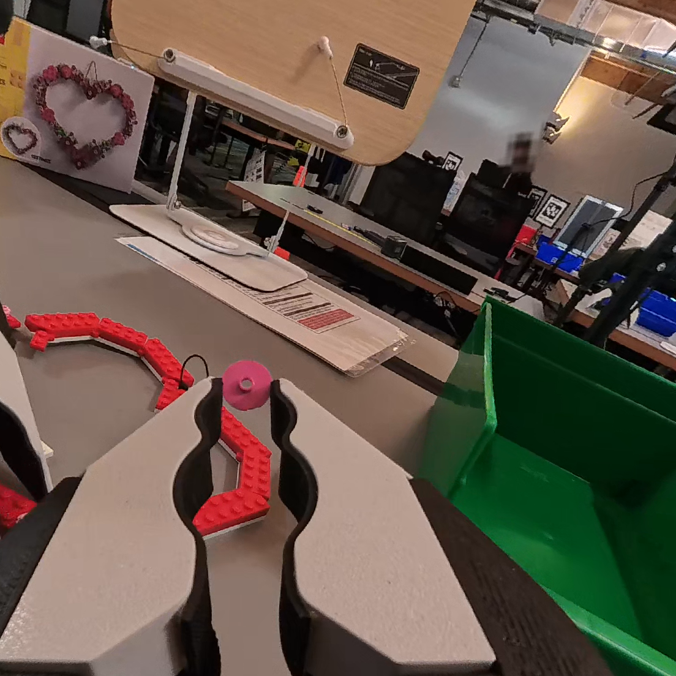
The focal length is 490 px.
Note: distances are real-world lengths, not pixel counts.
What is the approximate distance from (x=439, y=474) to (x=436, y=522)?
0.16 m

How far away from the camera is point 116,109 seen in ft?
2.07

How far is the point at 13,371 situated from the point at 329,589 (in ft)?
0.56

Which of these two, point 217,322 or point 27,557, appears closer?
point 27,557

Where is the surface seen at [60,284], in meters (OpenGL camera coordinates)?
(-0.217, 0.041, -0.366)

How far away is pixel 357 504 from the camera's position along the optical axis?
87 millimetres

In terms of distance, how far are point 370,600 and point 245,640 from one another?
0.447 feet

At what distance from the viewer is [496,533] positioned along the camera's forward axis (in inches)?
12.76

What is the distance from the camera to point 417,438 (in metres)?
0.40

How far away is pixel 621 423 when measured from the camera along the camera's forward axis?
446 millimetres

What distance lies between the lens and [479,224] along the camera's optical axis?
11.595 ft

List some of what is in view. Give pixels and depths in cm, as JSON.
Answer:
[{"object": "green bin", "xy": [614, 507], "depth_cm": 44.1}]

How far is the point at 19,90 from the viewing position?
0.57 metres

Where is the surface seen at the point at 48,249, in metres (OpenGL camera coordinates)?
(-0.252, 0.075, -0.411)

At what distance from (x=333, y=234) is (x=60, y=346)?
5.012ft

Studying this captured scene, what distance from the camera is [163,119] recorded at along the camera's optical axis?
14.430ft
